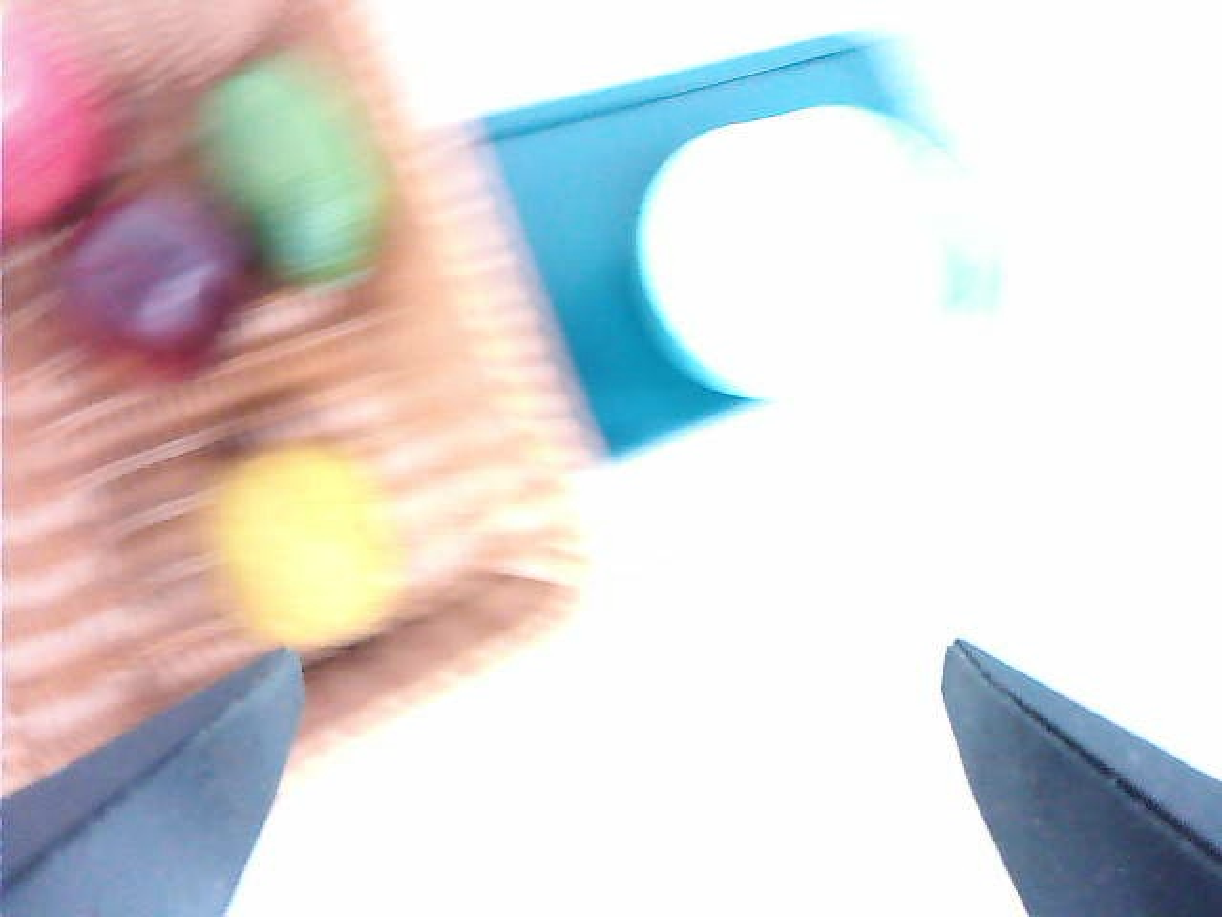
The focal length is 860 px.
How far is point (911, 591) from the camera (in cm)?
40.3
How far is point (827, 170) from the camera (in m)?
0.38
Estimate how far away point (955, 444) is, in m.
0.42
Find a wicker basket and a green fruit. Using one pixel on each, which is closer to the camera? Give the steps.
Wicker basket: pixel (422, 367), depth ≈ 34.2 cm
Green fruit: pixel (291, 153), depth ≈ 29.0 cm
Compare the depths: 29.0 < 34.2
Closer to the camera: green fruit
